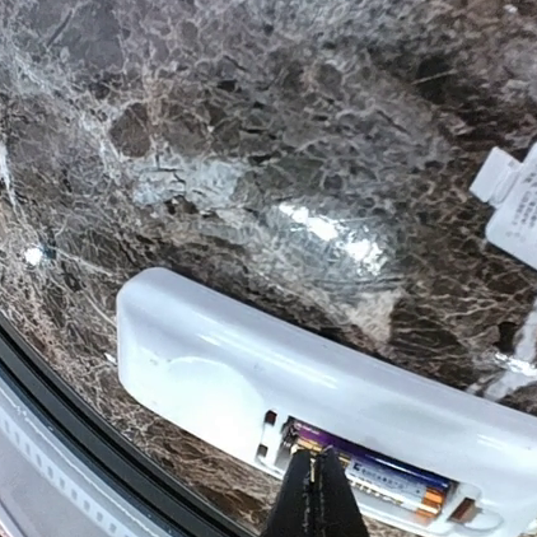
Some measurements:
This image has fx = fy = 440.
Using screen coordinates where y increases downward, is the dy needed to move a cursor from the purple battery at (382, 480) to the remote control positive or negative?
Answer: Negative.
Would you need to subtract from the purple battery at (382, 480)'s x-coordinate to reach the centre's x?
Answer: Yes.
If the image were wrongly displayed as its mirror image, which way would one look from the remote control to find the purple battery at (382, 480), right or left?
Answer: Left.
